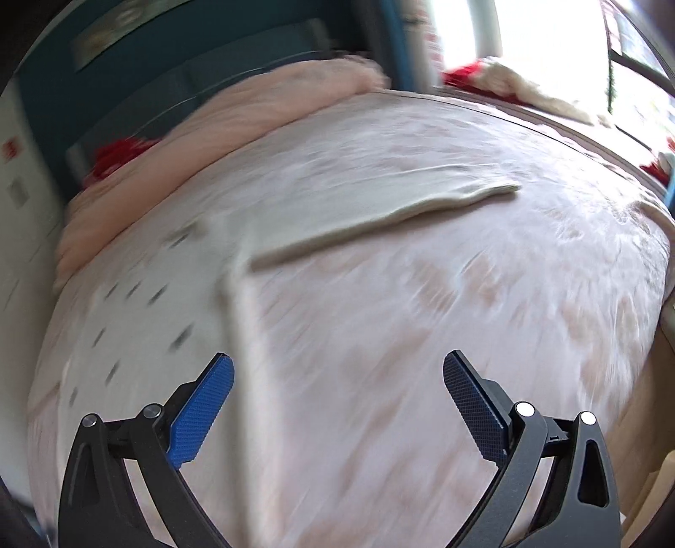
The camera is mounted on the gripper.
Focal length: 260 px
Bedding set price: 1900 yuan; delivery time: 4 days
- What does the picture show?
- A robot gripper with blue pads is over a bed with a pale pink patterned cover, a white garment spread on it, and a bright window to the right.
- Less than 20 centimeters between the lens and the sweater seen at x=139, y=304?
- No
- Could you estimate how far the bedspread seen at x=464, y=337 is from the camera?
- 18 centimeters
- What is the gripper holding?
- The gripper's open jaws are not holding anything.
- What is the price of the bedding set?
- 1900 yuan
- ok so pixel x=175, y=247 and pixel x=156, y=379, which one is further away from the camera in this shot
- Pixel x=175, y=247
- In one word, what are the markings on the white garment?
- Dashes
